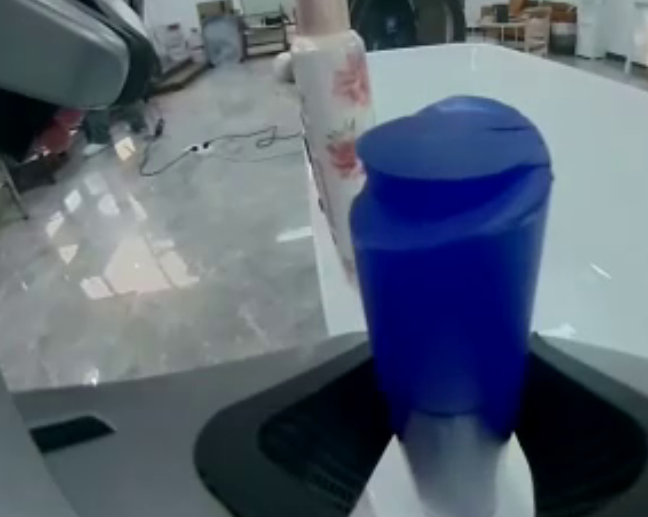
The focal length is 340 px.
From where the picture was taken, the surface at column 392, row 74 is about 4 feet away.
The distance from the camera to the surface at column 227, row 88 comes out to 12 feet.
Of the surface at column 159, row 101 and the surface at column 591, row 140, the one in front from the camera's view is the surface at column 591, row 140.
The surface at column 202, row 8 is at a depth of 17 feet.
